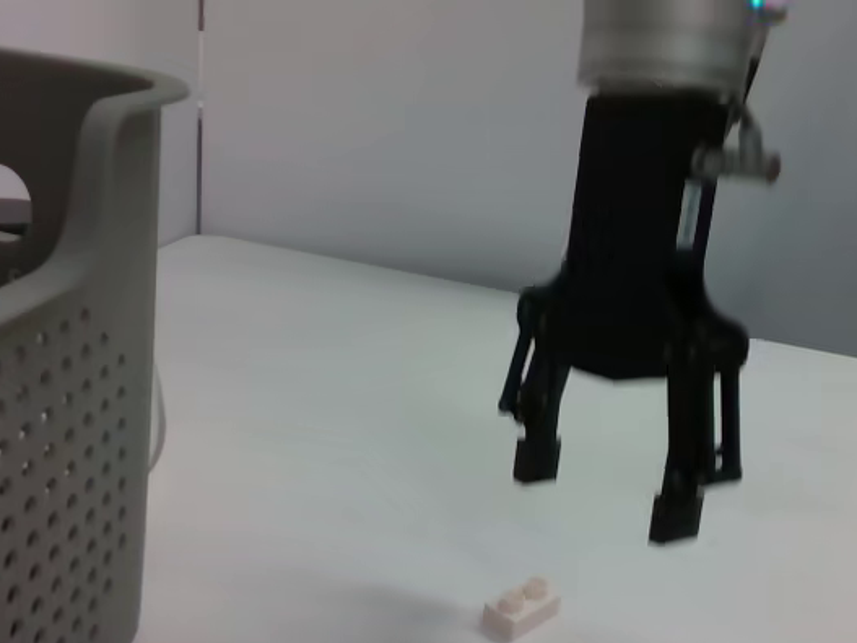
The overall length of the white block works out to 3 centimeters.
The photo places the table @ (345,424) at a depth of 55 centimeters.
